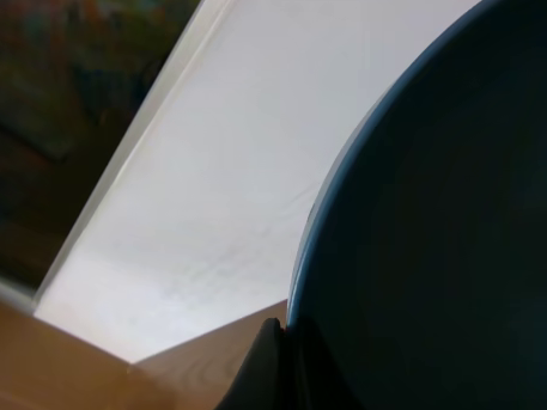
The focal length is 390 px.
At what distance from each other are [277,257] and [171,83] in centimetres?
30.8

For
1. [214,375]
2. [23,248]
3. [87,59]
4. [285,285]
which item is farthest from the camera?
[87,59]

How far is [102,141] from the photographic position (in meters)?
1.567

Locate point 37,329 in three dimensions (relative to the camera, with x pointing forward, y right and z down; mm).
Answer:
(1177, -717, 379)

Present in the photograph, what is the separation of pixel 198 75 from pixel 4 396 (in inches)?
45.25

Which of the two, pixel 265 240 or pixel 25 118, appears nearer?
pixel 265 240

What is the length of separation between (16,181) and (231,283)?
1019 mm

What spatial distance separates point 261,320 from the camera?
0.731m

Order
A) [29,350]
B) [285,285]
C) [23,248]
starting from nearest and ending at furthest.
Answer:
[285,285], [29,350], [23,248]

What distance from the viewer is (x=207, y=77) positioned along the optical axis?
1.336 ft

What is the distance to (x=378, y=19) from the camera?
32.4 cm

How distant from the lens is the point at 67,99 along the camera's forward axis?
154.1 centimetres

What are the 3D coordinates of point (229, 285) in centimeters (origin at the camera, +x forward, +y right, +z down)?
(72.1, -8.2, 14.9)

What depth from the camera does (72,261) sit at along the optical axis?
824 millimetres

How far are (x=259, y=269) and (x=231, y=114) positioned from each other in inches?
12.06

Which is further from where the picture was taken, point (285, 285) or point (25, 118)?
point (25, 118)

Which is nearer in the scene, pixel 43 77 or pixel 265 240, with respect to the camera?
pixel 265 240

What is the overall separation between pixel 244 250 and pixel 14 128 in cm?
120.4

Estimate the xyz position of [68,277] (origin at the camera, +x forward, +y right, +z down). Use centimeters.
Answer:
(90.2, -47.6, 17.0)

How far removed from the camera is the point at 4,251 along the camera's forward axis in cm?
120.1

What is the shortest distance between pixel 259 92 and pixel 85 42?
5.346ft

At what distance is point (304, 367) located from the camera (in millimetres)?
67

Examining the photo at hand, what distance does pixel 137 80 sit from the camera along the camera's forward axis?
1791 mm
